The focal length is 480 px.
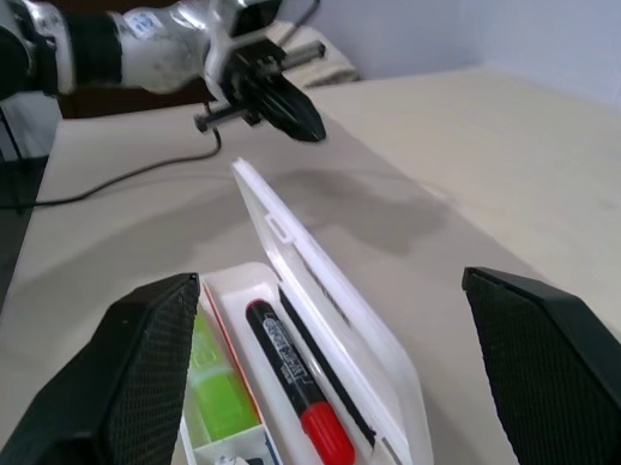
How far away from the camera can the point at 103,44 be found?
0.369 m

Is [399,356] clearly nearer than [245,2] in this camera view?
Yes

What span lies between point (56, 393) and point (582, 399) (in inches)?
2.77

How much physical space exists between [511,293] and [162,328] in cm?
6.1

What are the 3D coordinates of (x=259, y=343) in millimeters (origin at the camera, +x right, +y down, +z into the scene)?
(-32, 68, 287)

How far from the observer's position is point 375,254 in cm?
38.5

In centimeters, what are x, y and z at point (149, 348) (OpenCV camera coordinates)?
(-2.4, 1.8, 7.0)

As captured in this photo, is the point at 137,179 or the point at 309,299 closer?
the point at 309,299

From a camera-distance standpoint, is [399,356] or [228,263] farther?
[228,263]

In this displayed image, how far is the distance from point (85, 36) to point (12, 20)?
5.3cm

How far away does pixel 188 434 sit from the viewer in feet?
0.757

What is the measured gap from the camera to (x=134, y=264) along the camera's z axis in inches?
14.91

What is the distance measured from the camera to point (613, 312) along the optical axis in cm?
32.3

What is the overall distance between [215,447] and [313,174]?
0.342 m

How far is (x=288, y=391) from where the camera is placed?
0.825 ft

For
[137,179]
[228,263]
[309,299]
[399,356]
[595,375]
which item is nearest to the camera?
[595,375]

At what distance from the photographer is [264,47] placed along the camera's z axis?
14.48 inches

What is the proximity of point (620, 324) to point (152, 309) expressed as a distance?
0.334 meters

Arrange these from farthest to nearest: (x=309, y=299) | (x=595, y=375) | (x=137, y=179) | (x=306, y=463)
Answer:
(x=137, y=179) → (x=309, y=299) → (x=306, y=463) → (x=595, y=375)

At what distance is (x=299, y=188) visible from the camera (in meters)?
0.488

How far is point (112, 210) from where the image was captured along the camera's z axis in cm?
45.6

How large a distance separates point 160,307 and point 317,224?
0.350m

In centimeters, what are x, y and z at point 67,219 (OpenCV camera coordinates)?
(-23.2, -1.2, 44.2)
